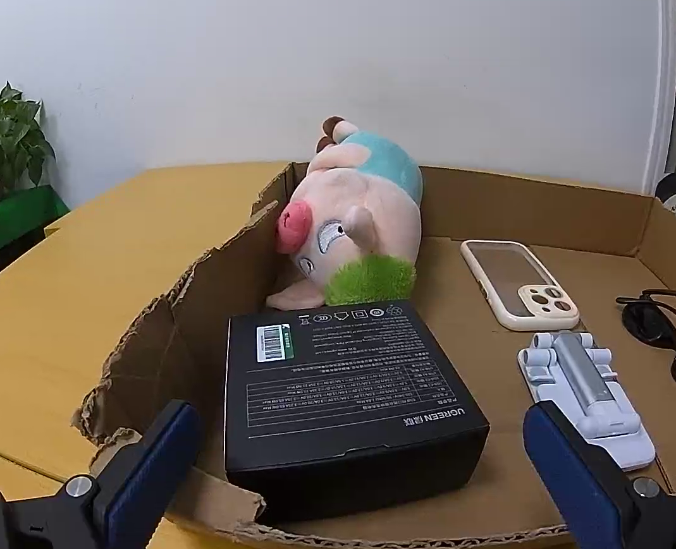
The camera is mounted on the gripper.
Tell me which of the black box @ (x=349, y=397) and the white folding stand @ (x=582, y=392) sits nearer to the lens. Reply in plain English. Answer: For the black box @ (x=349, y=397) versus the white folding stand @ (x=582, y=392), closer to the camera is the black box.
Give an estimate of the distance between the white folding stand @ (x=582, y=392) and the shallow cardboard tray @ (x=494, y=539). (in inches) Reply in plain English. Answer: The distance of the white folding stand @ (x=582, y=392) from the shallow cardboard tray @ (x=494, y=539) is about 5.0 inches.
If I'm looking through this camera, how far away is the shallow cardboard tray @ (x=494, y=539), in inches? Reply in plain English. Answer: The shallow cardboard tray @ (x=494, y=539) appears at a camera distance of 3.4 inches.
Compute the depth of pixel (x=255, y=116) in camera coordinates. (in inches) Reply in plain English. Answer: Along the camera's viewing axis, pixel (x=255, y=116) is 31.8 inches out.
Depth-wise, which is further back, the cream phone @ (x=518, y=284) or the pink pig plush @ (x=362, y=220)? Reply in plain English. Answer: Of the cream phone @ (x=518, y=284) and the pink pig plush @ (x=362, y=220), the camera is farther from the cream phone.
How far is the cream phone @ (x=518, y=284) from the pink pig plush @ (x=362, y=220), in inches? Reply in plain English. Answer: The estimated distance from the pink pig plush @ (x=362, y=220) to the cream phone @ (x=518, y=284) is 6.7 inches.
